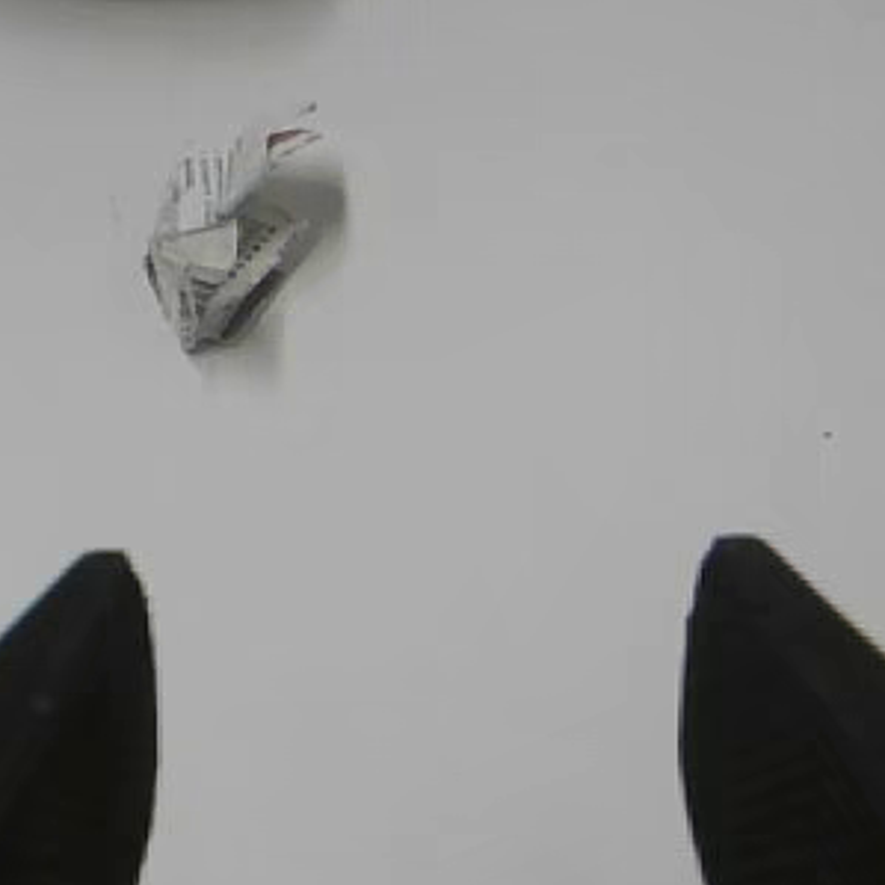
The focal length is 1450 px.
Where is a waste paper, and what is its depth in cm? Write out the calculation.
Position in the image: (223, 232)
Edge pixels: (163, 199), (300, 245)
Apparent span = sqrt((300 - 163)**2 + (245 - 199)**2) = 145 px
True span ~ 4.5 cm
Depth = focal length * true span / apparent span = 1450 * 4.5 / 145 = 45.0 cm
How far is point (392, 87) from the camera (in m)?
0.49
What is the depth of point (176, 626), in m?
0.36
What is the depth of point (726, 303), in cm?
44.4
